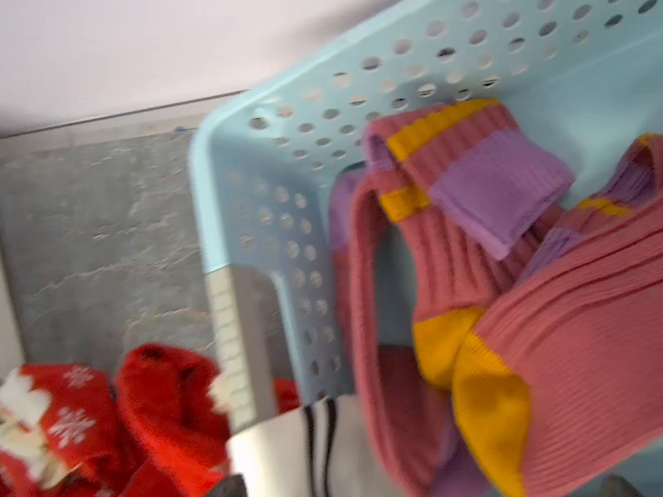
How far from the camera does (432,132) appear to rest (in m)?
0.180

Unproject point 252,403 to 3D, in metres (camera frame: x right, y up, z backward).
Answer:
(-0.030, -0.058, -0.171)

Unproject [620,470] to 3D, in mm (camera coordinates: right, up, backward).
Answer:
(132, -95, -159)

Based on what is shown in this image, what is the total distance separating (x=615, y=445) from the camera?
12.8 centimetres

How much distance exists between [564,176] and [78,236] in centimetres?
36.5

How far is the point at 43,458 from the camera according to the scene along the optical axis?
30.0 cm

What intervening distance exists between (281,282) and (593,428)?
151mm

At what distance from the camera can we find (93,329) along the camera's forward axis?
0.353 metres

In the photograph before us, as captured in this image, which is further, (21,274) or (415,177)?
(21,274)

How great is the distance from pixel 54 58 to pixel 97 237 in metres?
0.125

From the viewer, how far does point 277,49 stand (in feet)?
0.811

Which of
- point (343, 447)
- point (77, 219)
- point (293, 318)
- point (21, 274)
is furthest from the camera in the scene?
point (21, 274)

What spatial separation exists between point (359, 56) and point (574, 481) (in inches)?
7.09

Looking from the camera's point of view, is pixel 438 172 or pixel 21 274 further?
pixel 21 274

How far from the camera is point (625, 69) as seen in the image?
7.03 inches

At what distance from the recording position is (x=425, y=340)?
18.5 centimetres

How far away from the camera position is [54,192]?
398 mm

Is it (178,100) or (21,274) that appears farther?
(21,274)

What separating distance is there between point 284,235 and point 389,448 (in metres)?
0.114

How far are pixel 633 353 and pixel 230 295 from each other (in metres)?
0.162

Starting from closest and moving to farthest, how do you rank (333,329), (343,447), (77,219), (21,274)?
(343,447)
(333,329)
(77,219)
(21,274)

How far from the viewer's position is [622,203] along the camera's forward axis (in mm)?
158

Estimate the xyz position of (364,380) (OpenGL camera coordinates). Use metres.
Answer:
(0.015, -0.053, -0.173)
